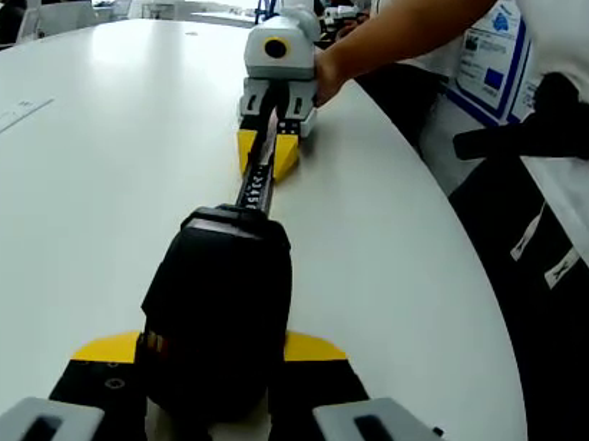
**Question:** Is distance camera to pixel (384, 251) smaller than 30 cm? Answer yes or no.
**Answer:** yes

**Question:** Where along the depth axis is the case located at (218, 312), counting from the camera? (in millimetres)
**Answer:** ~81 mm

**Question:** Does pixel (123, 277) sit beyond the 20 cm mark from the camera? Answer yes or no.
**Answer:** no

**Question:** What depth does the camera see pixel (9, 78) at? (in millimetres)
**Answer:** ~344 mm

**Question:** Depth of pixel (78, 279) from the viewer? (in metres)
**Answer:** ~0.143 m

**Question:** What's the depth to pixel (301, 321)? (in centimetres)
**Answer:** ~17.6 cm

